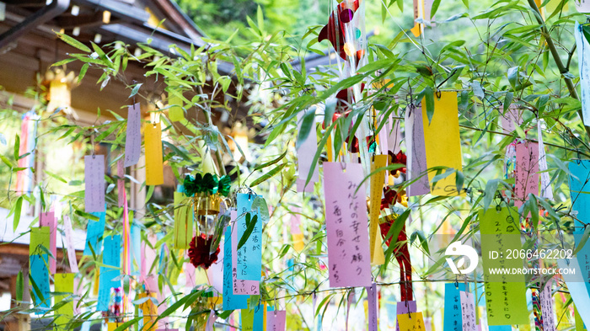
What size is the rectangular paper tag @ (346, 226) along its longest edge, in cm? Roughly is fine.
19
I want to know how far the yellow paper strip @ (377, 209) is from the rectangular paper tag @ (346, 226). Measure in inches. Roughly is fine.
3
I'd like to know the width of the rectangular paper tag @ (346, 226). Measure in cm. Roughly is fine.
6
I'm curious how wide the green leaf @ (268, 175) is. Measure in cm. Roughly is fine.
1
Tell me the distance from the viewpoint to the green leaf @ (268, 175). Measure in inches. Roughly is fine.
58
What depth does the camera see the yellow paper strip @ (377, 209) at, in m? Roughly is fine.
1.33
